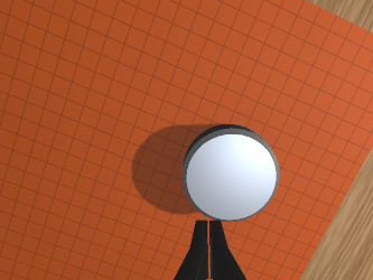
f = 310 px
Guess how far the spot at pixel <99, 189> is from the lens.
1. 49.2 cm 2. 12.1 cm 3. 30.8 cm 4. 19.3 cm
3
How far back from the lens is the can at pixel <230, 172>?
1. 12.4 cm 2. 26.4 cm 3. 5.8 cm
2
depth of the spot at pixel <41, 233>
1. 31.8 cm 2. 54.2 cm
1
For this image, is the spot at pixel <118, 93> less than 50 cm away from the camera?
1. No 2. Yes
2
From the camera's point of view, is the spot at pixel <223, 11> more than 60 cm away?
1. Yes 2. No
2
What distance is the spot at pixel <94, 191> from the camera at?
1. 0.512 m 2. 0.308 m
2
